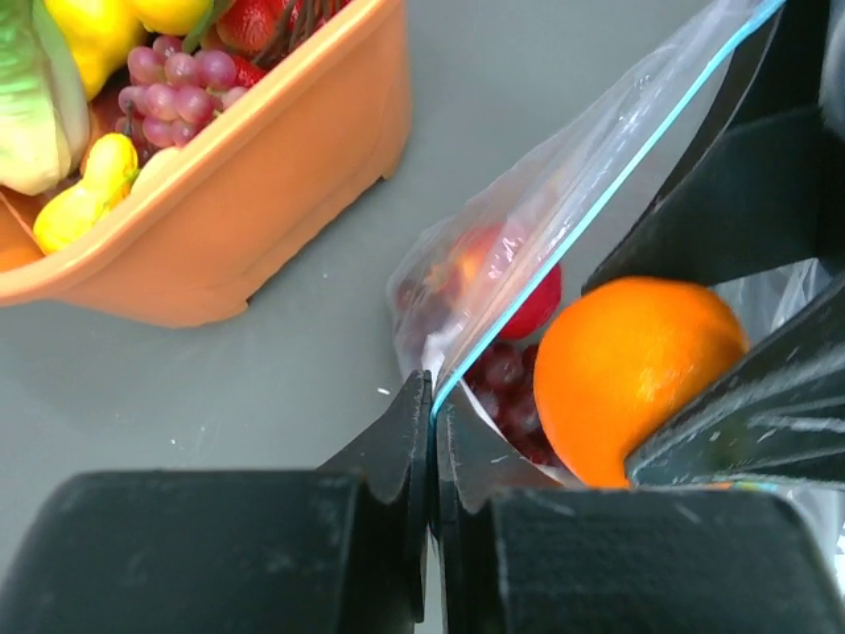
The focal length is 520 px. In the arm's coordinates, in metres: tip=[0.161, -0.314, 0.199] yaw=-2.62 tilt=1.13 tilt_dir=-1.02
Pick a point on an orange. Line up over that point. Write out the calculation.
Orange: pixel (629, 353)
Where the gripper would land: (459, 423)
Offset right in the image ≈ 0.057 m
Offset up in the image ≈ 0.009 m
Image right, in the arm's axes = (cos(yaw), sin(yaw)) = (cos(-2.62), sin(-2.62)) = (-0.867, -0.498)
Image up, in the arm's axes = (-sin(yaw), cos(yaw)) = (0.498, -0.867)
Move = offset right * image right + offset up * image up = 0.057 * (-0.867, -0.498) + 0.009 * (0.498, -0.867) = (-0.045, -0.036) m
New position = tip + move = (0.161, -0.314) + (-0.045, -0.036) = (0.116, -0.350) m
Distance to move = sqrt((-0.045)^2 + (-0.036)^2) = 0.058 m
Already lined up (within 0.02 m)? 0.058 >= 0.02, so no
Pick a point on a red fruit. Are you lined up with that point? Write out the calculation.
Red fruit: pixel (247, 69)
Where the gripper would land: (459, 423)
Offset right in the image ≈ -0.113 m
Offset up in the image ≈ 0.191 m
Image right, in the arm's axes = (cos(yaw), sin(yaw)) = (cos(-2.62), sin(-2.62)) = (-0.867, -0.498)
Image up, in the arm's axes = (-sin(yaw), cos(yaw)) = (0.498, -0.867)
Move = offset right * image right + offset up * image up = -0.113 * (-0.867, -0.498) + 0.191 * (0.498, -0.867) = (0.193, -0.109) m
New position = tip + move = (0.161, -0.314) + (0.193, -0.109) = (0.354, -0.423) m
Distance to move = sqrt(0.193^2 + (-0.109)^2) = 0.222 m
Lined up (within 0.02 m)? 0.222 >= 0.02, so no
